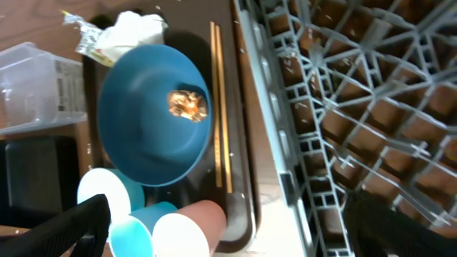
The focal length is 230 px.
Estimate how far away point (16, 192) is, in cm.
54.1
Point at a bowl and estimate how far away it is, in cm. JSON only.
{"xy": [154, 142], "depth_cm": 38.3}
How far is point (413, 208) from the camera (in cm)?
24.9
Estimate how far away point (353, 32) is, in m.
0.267
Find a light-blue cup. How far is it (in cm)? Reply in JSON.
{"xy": [132, 228], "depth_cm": 32.6}
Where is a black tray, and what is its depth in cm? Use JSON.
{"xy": [188, 15], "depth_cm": 35.5}
